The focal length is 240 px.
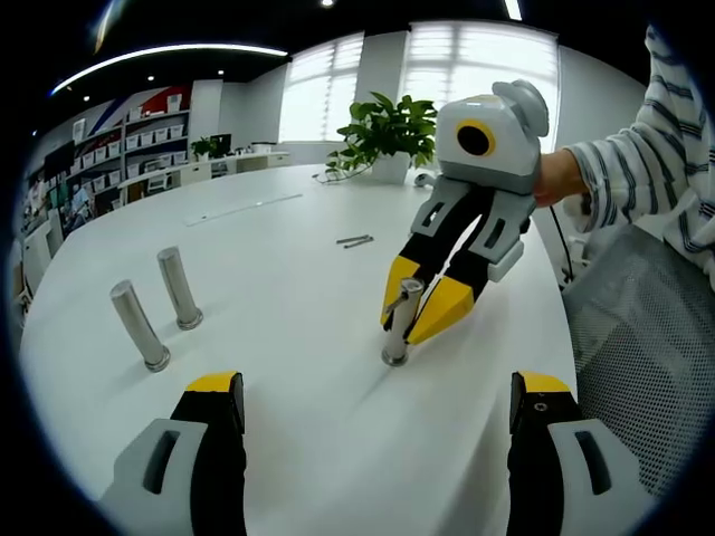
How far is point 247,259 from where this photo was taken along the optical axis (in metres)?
0.250

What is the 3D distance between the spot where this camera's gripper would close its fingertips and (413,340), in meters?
0.033

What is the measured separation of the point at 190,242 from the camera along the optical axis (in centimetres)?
27.0

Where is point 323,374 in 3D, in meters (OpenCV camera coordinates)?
(-0.032, 0.065, 0.139)

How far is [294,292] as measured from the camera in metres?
0.210

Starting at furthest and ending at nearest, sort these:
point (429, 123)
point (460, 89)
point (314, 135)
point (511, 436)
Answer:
point (314, 135), point (460, 89), point (429, 123), point (511, 436)

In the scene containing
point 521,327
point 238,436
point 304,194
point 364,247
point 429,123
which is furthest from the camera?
point 429,123

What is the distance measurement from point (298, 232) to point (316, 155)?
3295 millimetres

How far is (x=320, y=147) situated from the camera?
3.013 m

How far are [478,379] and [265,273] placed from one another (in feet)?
0.725

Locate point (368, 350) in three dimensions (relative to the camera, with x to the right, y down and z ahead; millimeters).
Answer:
(-3, 55, 162)

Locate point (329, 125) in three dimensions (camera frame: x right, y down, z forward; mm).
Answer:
(-627, -2096, 2867)

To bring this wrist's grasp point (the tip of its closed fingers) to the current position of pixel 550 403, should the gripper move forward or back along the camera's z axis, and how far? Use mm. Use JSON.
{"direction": "back", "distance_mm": 51}

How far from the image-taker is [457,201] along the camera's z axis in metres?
0.162

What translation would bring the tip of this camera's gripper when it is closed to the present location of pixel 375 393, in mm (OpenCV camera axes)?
(-2, 16, 16)

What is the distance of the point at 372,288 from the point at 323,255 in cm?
8.5

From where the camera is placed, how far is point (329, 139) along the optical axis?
2.938m

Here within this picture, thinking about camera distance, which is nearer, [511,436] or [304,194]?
[511,436]

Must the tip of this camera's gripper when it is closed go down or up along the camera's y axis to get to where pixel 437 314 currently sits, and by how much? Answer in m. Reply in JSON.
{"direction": "up", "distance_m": 0.034}

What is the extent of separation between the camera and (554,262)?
6.177ft

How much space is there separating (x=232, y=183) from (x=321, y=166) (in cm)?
52.9

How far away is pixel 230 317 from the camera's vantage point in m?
0.167

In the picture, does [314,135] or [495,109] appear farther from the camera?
[314,135]

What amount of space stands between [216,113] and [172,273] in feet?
18.059

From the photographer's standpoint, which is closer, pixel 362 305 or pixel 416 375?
pixel 416 375

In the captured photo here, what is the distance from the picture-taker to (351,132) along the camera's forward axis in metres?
0.702

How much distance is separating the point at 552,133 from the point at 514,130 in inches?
99.50
